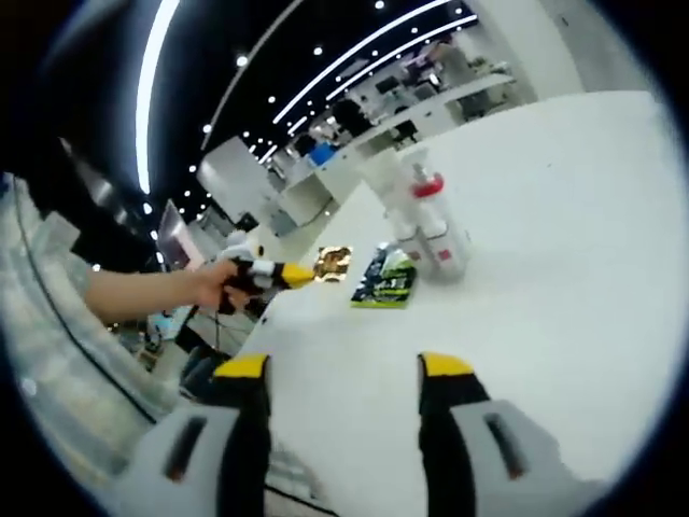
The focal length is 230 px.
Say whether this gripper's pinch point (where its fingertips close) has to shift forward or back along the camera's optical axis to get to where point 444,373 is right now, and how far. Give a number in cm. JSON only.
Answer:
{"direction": "back", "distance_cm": 4.8}

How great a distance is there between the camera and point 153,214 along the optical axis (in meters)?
3.75

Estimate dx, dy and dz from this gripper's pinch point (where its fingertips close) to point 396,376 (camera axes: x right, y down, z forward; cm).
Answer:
(4.9, 8.5, 10.4)

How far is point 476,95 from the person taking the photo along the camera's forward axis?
2056 mm

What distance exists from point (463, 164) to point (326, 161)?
273.0 centimetres

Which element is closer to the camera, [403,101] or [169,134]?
[169,134]

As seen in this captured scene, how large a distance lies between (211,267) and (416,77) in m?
4.84

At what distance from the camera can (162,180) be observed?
3.20 meters

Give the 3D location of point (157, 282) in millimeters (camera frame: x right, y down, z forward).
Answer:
(-305, 43, 272)

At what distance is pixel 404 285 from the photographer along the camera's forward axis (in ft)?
1.10

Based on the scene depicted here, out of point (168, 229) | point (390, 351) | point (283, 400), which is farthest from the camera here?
point (168, 229)

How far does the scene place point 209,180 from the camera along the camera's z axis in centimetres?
407.0

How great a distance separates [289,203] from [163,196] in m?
3.13

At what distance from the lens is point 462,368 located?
80 mm

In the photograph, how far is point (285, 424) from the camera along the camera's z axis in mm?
257

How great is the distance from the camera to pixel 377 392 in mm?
229

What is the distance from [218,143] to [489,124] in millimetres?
5125

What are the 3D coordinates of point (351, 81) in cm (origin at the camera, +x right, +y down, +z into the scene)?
(17.0, -455.0, 456.7)

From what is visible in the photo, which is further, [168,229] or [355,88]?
[355,88]

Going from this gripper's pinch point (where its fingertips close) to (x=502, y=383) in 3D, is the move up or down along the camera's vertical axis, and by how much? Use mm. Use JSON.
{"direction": "down", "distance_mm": 64}

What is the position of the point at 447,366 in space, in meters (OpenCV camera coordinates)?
(0.045, 0.049, 0.084)

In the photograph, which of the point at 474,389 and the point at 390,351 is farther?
the point at 390,351

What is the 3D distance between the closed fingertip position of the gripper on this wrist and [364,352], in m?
0.18

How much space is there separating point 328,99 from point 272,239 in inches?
185.00

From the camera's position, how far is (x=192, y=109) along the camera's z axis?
2.31 m

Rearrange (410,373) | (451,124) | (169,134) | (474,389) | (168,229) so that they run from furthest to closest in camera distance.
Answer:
1. (169,134)
2. (451,124)
3. (168,229)
4. (410,373)
5. (474,389)

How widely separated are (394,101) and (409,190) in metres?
5.70
